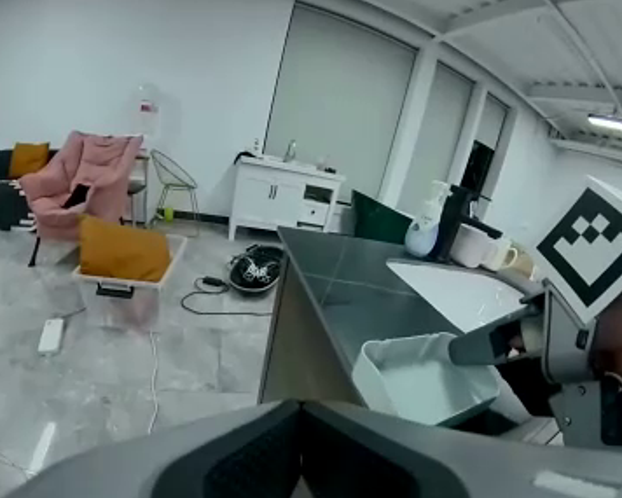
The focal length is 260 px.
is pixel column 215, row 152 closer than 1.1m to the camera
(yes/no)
No
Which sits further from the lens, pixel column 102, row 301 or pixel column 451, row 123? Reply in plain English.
Pixel column 451, row 123.
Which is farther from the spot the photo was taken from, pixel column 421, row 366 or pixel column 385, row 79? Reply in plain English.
Pixel column 385, row 79 sits farther back.
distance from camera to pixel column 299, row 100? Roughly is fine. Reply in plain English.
I'd estimate 2.7m.
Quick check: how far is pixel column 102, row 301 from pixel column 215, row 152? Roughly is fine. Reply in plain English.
2.0m or so.
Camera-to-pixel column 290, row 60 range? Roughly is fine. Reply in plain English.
I'd say 2.5m.
